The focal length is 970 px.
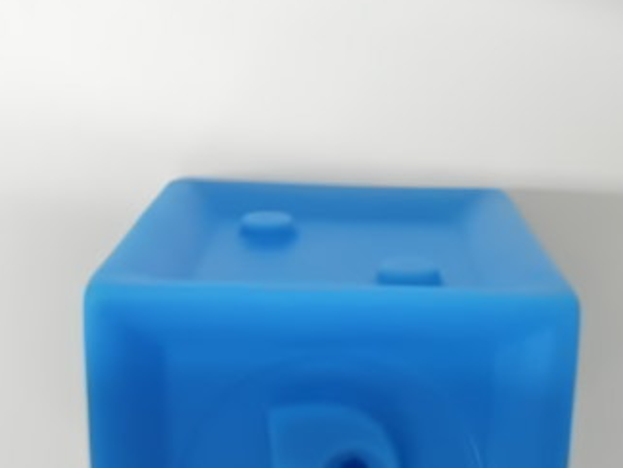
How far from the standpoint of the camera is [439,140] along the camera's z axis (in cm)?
15.2

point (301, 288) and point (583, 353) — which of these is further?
point (583, 353)

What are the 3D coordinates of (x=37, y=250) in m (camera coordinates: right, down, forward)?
(-0.044, 0.003, 0.159)

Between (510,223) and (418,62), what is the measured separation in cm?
3.0

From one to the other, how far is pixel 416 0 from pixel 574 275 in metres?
0.050

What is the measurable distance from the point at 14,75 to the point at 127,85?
1.7 centimetres

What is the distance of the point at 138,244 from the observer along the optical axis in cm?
12.1

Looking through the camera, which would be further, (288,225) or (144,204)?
(144,204)

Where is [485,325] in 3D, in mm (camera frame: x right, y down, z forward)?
(19, 10, 104)

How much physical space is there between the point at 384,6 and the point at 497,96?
22 millimetres

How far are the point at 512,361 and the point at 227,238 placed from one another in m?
0.043

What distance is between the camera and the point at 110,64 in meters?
0.151

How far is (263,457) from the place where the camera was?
0.109m

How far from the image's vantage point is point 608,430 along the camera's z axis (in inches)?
6.38

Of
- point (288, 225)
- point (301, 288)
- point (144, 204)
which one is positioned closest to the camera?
point (301, 288)

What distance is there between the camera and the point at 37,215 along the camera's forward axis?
15.8cm

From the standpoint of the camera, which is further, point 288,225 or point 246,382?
point 288,225

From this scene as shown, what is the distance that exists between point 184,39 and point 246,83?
1.1 centimetres

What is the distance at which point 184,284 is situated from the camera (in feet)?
0.349

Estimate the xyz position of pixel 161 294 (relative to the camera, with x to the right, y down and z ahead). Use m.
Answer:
(-0.016, 0.007, 0.105)

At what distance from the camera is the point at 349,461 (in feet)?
0.360

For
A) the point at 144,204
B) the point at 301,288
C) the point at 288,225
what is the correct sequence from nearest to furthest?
1. the point at 301,288
2. the point at 288,225
3. the point at 144,204

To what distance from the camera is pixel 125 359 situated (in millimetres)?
107
